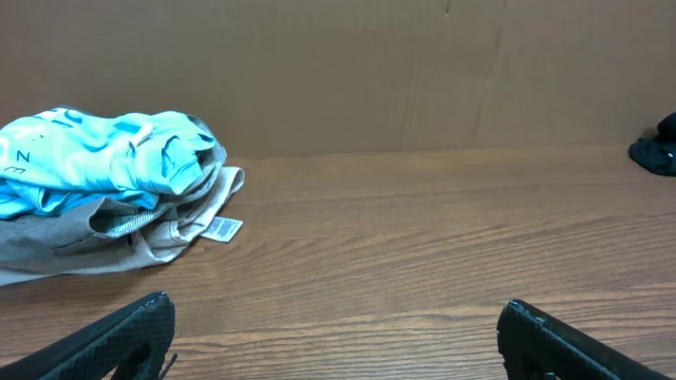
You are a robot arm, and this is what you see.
### how far is the white tag at (224, 227) in front of gripper along the direction its pointing
(Unit: cm)
28.1 cm.

### Which way to the white tag at (224, 227) from the tool tip, left or right?
Left.

